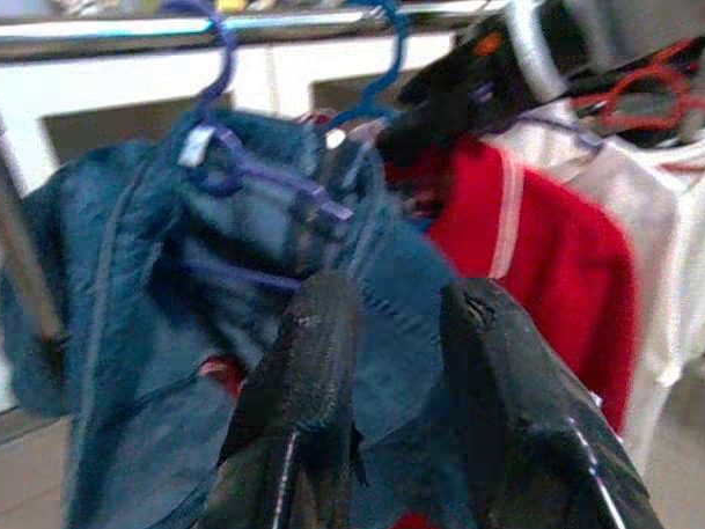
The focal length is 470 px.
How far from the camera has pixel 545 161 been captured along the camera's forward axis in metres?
0.417

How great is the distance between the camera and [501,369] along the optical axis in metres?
0.066

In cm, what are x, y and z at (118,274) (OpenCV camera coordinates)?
(-13.6, 0.6, 27.6)

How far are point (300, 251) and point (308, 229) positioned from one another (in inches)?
0.61

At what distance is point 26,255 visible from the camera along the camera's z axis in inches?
10.50

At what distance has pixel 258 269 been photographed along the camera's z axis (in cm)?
31.8

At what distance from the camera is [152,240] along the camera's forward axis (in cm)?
28.9

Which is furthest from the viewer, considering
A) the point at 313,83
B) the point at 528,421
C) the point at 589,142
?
the point at 313,83

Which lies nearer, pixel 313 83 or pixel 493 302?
pixel 493 302

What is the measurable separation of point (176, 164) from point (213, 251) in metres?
0.064

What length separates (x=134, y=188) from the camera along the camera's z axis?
278 mm

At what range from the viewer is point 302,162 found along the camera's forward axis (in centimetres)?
30.1

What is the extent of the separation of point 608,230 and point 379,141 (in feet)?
0.590

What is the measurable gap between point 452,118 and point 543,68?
6.3 cm

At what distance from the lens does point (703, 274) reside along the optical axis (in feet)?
1.385

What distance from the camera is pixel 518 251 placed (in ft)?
1.185

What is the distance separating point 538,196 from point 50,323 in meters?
0.336

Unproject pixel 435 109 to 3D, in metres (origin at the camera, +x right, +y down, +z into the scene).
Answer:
(0.056, -0.105, 0.317)

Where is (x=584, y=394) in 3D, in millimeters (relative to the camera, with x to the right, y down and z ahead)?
(32, 18, 64)

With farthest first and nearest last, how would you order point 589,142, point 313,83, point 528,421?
point 313,83 > point 589,142 > point 528,421

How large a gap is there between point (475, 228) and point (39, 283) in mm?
287

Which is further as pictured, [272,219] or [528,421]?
[272,219]
